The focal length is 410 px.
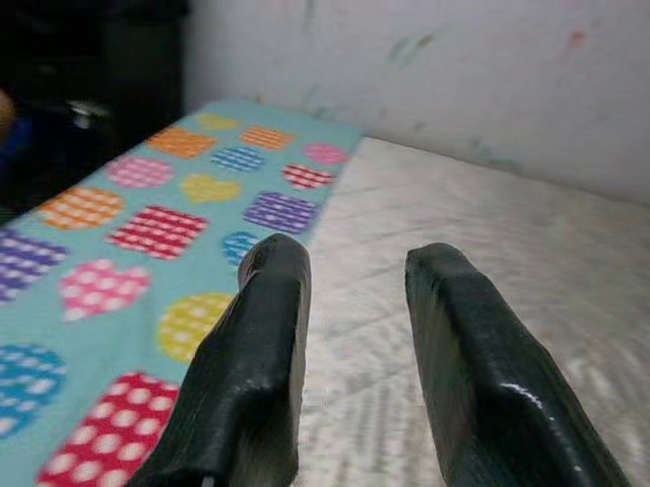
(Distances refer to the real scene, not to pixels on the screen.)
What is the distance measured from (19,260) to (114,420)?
1.052ft

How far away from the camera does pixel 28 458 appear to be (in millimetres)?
399

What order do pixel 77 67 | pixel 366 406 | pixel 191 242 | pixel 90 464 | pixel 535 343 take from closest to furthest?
pixel 535 343 → pixel 90 464 → pixel 366 406 → pixel 191 242 → pixel 77 67

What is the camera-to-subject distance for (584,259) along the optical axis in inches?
35.13

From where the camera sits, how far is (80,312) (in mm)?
549

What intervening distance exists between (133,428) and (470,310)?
1.546 ft

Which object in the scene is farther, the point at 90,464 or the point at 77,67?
the point at 77,67

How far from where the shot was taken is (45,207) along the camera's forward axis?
0.716m

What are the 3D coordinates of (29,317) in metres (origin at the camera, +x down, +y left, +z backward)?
(0.100, 0.377, -0.531)

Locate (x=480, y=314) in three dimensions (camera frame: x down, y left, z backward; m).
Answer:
(0.012, -0.025, -0.068)

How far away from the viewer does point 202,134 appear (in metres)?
1.048

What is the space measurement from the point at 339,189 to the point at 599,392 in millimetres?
611

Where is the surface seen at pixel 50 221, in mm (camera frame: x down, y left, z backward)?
(-28, 456, -688)

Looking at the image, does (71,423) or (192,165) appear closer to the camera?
(71,423)

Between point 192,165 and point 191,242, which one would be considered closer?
point 191,242

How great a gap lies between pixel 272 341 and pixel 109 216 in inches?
30.03

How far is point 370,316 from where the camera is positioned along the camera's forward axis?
63.8 centimetres

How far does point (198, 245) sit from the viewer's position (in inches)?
27.77

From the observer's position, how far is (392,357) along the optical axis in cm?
57.5

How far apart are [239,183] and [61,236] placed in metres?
0.351

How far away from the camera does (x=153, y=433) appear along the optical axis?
0.436m

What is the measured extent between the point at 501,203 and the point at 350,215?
1.420ft

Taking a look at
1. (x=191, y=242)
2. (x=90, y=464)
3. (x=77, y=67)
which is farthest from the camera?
(x=77, y=67)
